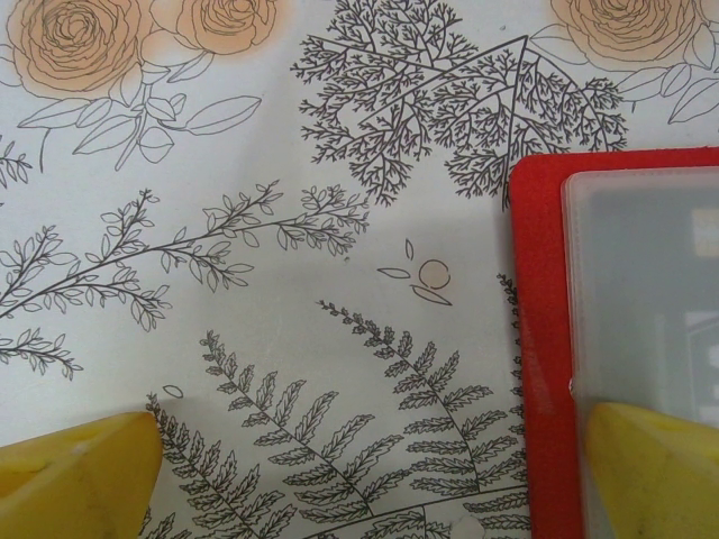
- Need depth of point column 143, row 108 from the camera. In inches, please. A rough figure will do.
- 5 in
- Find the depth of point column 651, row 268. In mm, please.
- 100 mm
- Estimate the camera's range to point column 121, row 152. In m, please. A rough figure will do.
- 0.11 m
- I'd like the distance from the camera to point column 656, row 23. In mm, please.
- 113 mm
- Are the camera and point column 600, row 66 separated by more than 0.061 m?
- yes
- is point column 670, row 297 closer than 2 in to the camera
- no
